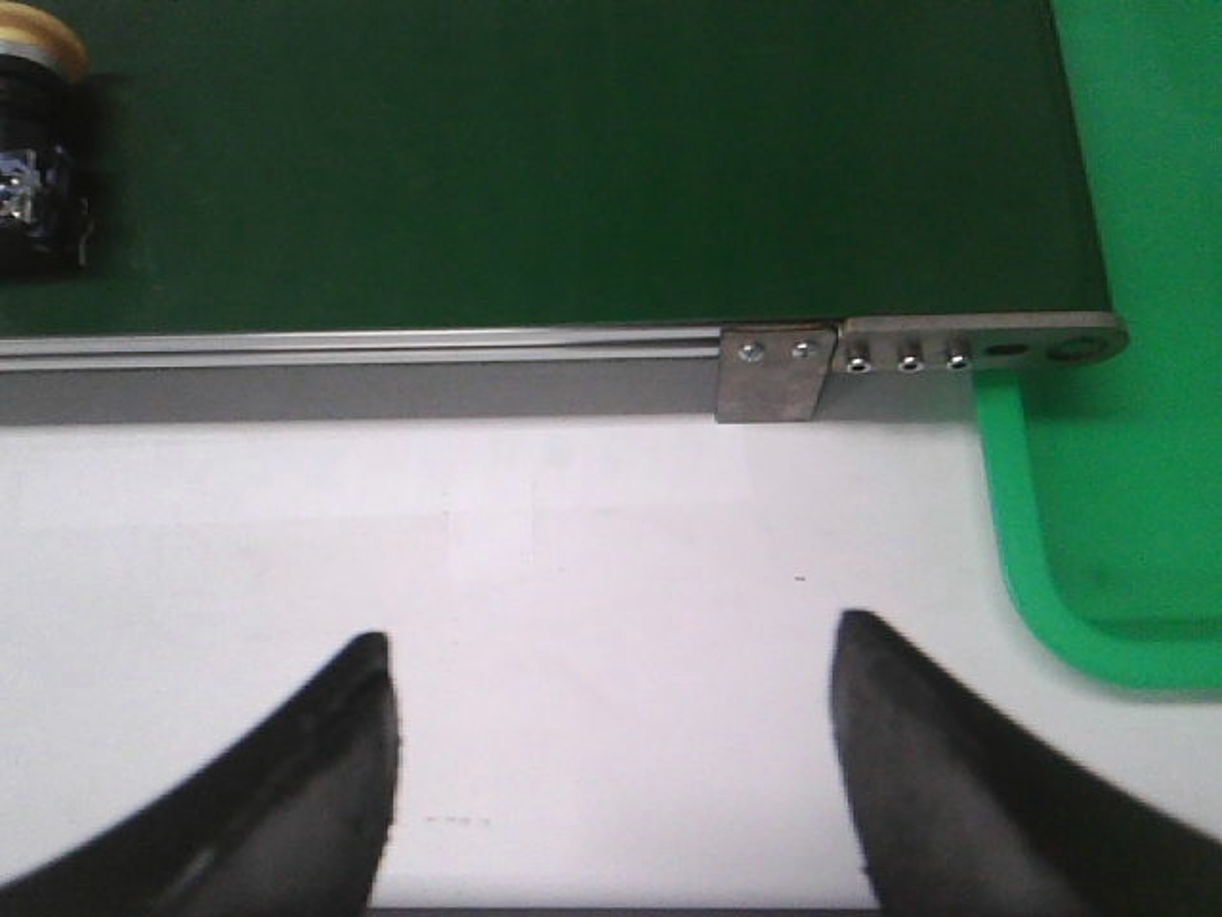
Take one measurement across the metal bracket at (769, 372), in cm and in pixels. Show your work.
Physical size ≈ 3.4 cm
Edges: (718, 372), (827, 372)
Apparent size = 827 − 718 = 109 px
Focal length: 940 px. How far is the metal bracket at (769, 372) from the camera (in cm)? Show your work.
Distance = focal length × physical size / apparent size = 940 × 3.4 / 109 = 29.3 cm
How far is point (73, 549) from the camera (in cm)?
33.2
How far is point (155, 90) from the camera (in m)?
0.311
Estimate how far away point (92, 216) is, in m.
0.296
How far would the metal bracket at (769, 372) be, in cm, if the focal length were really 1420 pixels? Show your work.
Distance = focal length × physical size / apparent size = 1420 × 3.4 / 109 = 44.3 cm
